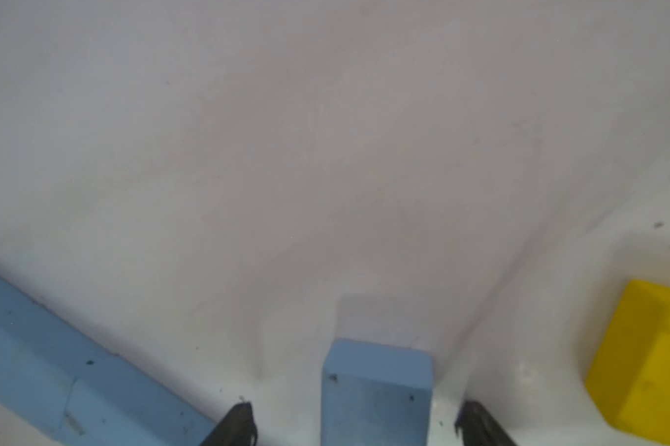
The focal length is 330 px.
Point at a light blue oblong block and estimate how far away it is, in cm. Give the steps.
Position in the image: (376, 379)
Endpoints: (321, 441), (426, 444)
Size in pixels = sqrt((426 - 321)^2 + (444 - 441)^2) = 105 px
Real size: about 2.9 cm
Depth = focal length * real size / size in pixels = 330 * 2.9 / 105 = 9.1 cm
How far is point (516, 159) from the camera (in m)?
0.078
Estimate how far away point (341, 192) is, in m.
0.089
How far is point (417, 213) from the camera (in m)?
0.086
